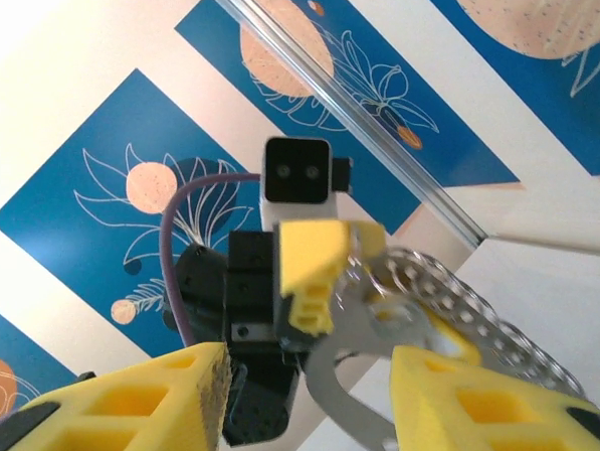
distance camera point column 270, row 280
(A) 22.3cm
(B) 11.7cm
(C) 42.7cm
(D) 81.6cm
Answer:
A
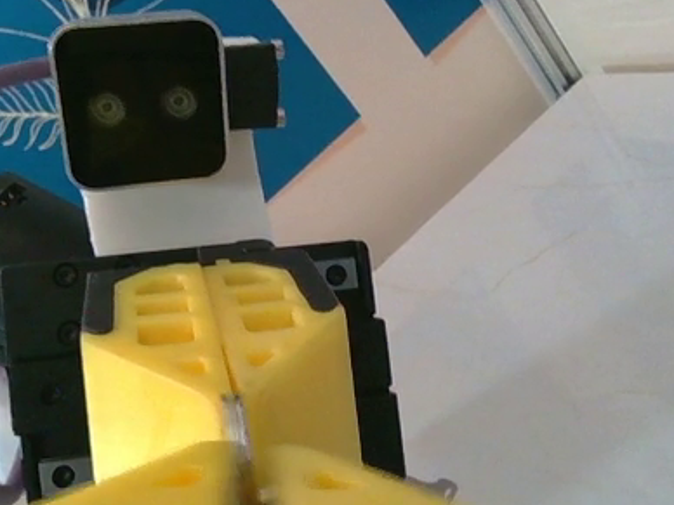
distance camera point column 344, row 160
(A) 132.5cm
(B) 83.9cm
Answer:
B
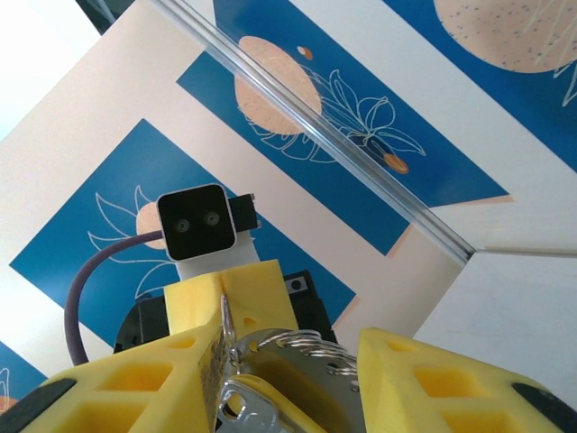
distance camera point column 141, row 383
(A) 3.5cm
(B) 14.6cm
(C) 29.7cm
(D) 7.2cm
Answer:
D
